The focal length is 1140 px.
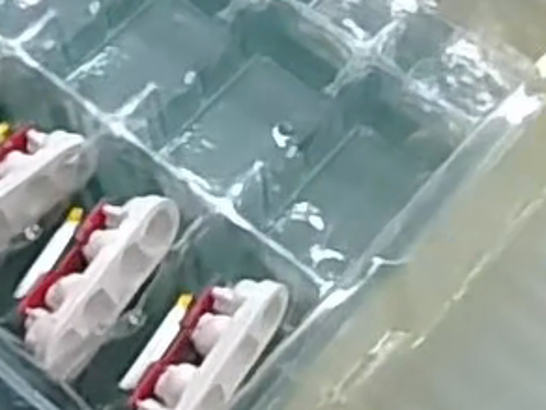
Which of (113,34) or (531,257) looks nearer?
(531,257)

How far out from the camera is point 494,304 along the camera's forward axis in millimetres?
344

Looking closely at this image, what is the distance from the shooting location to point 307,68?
39.5 centimetres

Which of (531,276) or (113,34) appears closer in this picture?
(531,276)

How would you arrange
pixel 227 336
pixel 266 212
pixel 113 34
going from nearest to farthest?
pixel 227 336
pixel 266 212
pixel 113 34

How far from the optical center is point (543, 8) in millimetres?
404

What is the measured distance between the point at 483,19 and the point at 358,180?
0.259 ft

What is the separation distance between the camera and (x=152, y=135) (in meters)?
0.371

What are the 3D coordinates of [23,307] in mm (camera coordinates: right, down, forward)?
(-74, 31, 336)

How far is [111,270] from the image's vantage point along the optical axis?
33.7cm

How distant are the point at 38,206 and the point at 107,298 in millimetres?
41

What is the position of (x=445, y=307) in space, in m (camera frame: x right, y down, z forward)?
(0.052, 0.031, 0.342)

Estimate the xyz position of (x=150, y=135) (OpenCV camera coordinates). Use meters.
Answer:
(-0.040, -0.023, 0.371)

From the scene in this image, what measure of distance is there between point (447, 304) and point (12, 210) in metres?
0.136

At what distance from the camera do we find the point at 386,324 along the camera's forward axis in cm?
33.9

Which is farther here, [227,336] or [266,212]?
[266,212]

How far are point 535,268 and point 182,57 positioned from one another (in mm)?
144

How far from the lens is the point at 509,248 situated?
1.157ft

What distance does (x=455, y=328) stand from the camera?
1.114 feet

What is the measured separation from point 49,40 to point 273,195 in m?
0.095

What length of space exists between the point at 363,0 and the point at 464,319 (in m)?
0.121

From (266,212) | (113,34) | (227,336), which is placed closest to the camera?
(227,336)

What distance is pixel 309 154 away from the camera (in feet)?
1.203
